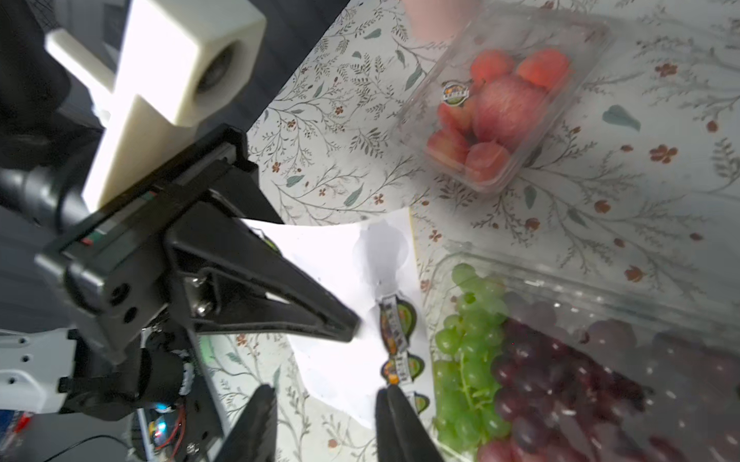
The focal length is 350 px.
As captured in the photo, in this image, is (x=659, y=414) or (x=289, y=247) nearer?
(x=289, y=247)

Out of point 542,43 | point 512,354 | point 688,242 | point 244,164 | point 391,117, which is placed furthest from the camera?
point 391,117

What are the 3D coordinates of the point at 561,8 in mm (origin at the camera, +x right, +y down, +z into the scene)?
(214, -236, 404)

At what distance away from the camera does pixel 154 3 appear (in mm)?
70

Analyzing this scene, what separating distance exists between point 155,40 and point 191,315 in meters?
0.110

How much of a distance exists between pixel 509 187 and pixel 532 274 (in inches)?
3.30

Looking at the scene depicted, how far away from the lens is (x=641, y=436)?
217 millimetres

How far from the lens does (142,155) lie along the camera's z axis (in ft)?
0.385

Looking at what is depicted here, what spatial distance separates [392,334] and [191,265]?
0.081 meters

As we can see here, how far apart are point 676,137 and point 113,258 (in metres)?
0.405

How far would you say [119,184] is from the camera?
0.119 meters

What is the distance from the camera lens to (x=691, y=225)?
0.290 m

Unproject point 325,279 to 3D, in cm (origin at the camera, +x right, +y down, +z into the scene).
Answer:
(-1.8, 1.7, 13.3)

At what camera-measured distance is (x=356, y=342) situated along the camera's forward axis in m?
0.145

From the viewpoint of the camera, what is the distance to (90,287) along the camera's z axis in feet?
0.335

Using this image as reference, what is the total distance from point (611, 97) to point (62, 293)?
1.413 feet

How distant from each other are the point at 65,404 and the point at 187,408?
129mm

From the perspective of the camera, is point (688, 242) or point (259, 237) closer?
point (259, 237)

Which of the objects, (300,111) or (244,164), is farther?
(300,111)

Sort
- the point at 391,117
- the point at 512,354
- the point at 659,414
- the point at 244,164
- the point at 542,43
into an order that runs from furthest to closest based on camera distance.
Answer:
the point at 391,117
the point at 542,43
the point at 512,354
the point at 659,414
the point at 244,164

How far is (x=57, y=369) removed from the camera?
1.017 feet

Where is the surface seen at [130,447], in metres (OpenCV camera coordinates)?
(-0.320, 0.267, 0.441)

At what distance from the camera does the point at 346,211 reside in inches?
17.02
